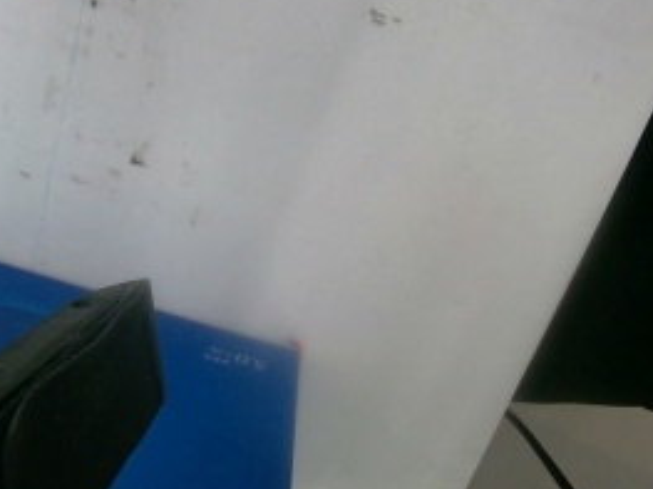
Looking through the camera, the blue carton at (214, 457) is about 215 mm away.
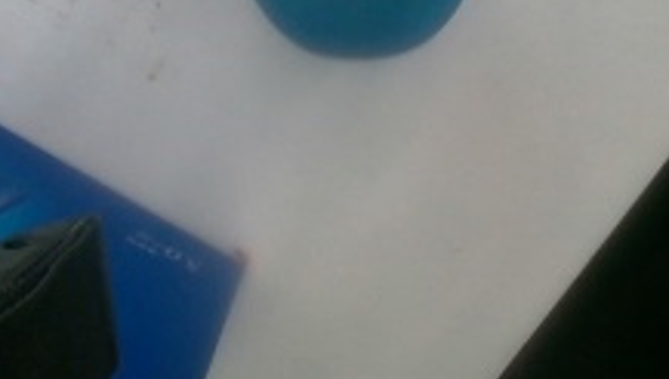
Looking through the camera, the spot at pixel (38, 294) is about 79 mm away.
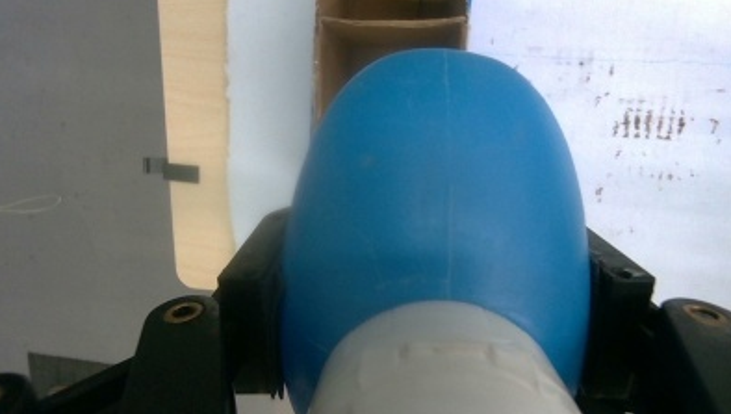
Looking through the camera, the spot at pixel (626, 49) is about 401 mm away.
